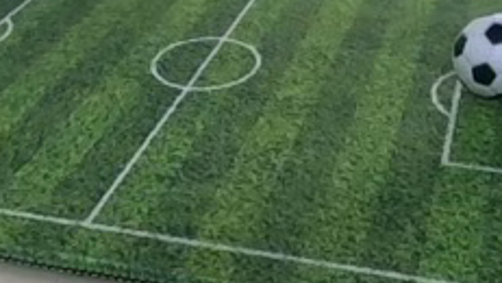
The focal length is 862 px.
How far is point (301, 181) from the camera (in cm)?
21.2
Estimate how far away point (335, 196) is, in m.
0.207
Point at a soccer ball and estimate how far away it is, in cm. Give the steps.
Position in the image: (496, 53)
Edges: (496, 13), (496, 96)
Size in the image = 96 - 13 = 83 px
Physical size ≈ 2.3 cm
Distance = focal length × physical size / size in the image = 862 × 2.3 / 83 = 23.9 cm
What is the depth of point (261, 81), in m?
0.254
